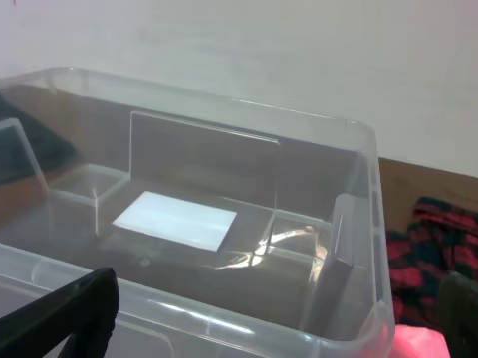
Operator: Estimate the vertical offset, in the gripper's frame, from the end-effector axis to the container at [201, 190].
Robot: 4 inches down
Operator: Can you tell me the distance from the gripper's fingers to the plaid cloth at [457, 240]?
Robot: 12 inches
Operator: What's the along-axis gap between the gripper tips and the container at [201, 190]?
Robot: 12 inches
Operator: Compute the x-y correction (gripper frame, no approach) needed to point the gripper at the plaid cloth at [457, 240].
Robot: 7 inches to the right and 5 inches down
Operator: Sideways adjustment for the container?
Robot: 4 inches to the left
